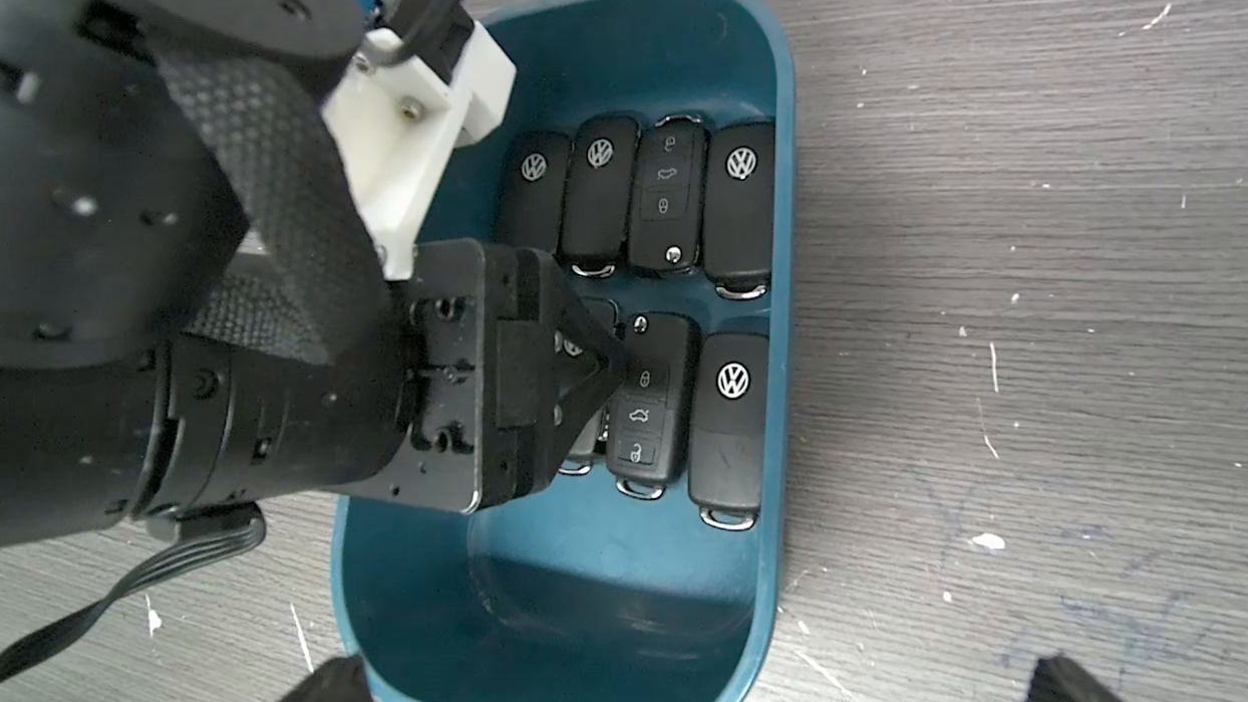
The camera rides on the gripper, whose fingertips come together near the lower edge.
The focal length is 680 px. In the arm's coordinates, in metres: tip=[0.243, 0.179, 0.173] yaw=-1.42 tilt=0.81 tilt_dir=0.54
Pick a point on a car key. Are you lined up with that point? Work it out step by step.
Car key: pixel (729, 393)
Going straight down, the gripper lands at: (894, 577)
Offset right in the picture ≈ -0.052 m
Offset up in the picture ≈ 0.061 m
Picture right, in the arm's axes = (cos(yaw), sin(yaw)) = (cos(-1.42), sin(-1.42)) = (0.150, -0.989)
Picture up, in the arm's axes = (-sin(yaw), cos(yaw)) = (0.989, 0.150)
Move = offset right × picture right + offset up × picture up = -0.052 × (0.150, -0.989) + 0.061 × (0.989, 0.150) = (0.053, 0.061) m
Goal = tip + move = (0.243, 0.179) + (0.053, 0.061) = (0.296, 0.240) m
Length of the move = √(0.053² + 0.061²) = 0.081 m
Lined up (within 0.02 m)? 0.081 ≥ 0.02, so no
